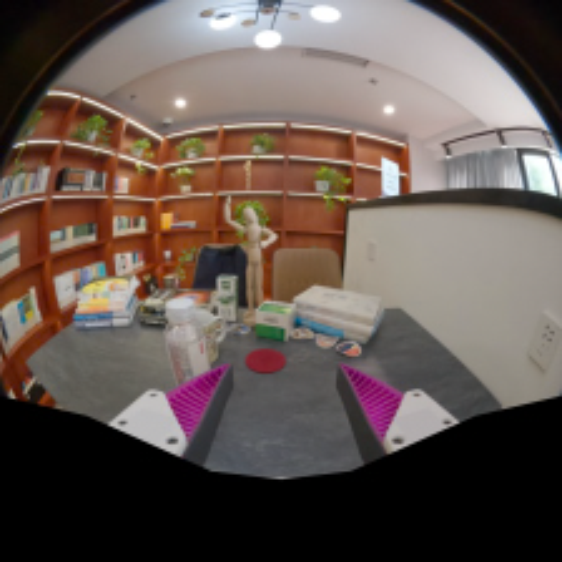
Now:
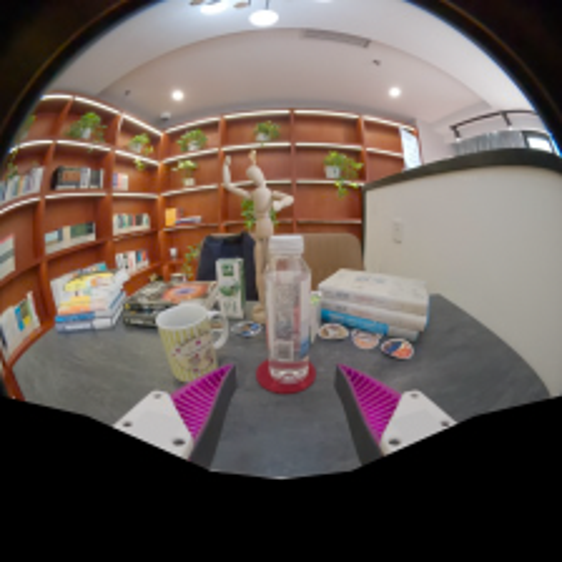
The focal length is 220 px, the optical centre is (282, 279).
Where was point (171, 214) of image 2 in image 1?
[167, 218]
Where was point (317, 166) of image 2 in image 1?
[308, 180]
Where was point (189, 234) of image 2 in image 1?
[183, 238]
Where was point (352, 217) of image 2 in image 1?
[337, 228]
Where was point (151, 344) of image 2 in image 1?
[165, 341]
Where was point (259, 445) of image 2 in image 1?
[247, 401]
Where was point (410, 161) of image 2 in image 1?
[388, 188]
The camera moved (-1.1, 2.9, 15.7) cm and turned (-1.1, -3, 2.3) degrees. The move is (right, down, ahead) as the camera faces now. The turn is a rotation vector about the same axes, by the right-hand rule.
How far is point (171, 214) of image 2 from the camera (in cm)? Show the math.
Match in image 1: (167, 218)
Lens distortion: too large to triangulate
Estimated depth ≈ 236.9 cm
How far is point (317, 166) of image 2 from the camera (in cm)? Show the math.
Match in image 1: (308, 180)
Lens distortion: too large to triangulate
Estimated depth ≈ 235.2 cm
